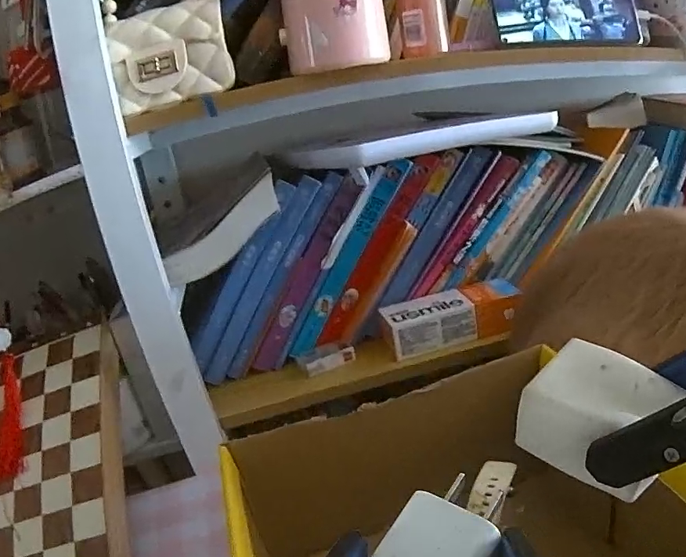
### is the camera less than 200 mm away from the surface at (119, 457)
Write 1 for yes and 0 for no.
0

### i need the depth for the surface at (72, 423)
In millimeters, please. A rough figure will do.
458 mm

### Which is farther from the spot the photo was taken from, the surface at (211, 238) or the surface at (487, 454)?
the surface at (211, 238)

### I'd like the distance from the camera to the surface at (373, 508). In millimeters, please. A rough figure will do.
400 mm

